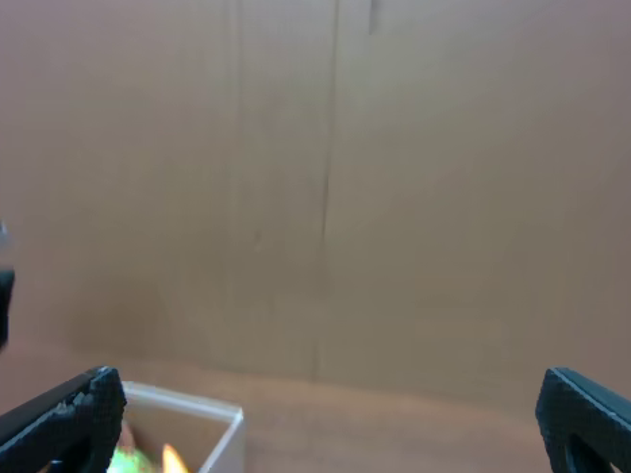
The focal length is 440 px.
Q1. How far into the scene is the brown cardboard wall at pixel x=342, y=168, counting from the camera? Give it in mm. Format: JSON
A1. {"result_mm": 614}

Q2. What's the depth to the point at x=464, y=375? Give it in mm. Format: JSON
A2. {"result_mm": 656}

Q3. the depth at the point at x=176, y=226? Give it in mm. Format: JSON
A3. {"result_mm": 682}

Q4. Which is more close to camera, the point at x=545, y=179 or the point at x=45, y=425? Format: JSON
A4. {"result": "point at x=45, y=425"}

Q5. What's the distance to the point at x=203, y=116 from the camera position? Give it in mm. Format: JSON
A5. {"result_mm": 631}

